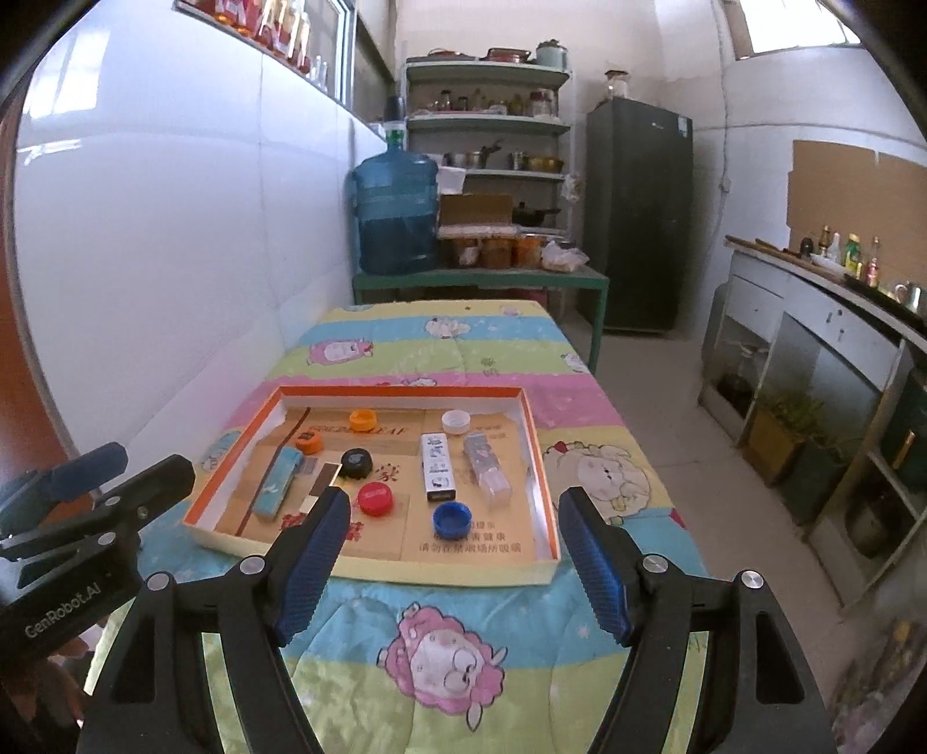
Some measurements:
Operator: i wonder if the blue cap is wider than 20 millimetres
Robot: yep
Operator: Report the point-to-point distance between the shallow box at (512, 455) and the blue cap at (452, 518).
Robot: Between the shallow box and the blue cap, the distance is 100 millimetres.
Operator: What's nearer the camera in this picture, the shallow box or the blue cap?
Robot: Comparing how far the shallow box and the blue cap are from the camera, the nearer is the blue cap.
